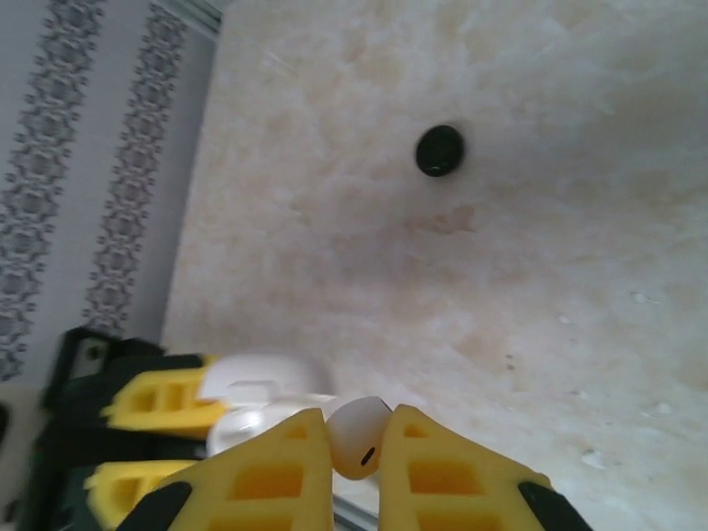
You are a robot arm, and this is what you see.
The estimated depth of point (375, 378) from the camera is 42.8 cm.
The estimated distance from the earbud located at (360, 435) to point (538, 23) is 42.1 cm.
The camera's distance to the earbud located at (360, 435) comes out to 8.6 cm.
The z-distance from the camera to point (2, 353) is 61.2 cm.
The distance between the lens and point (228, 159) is 68.3 cm.
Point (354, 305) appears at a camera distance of 46.1 cm.
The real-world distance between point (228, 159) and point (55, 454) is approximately 58.5 cm.
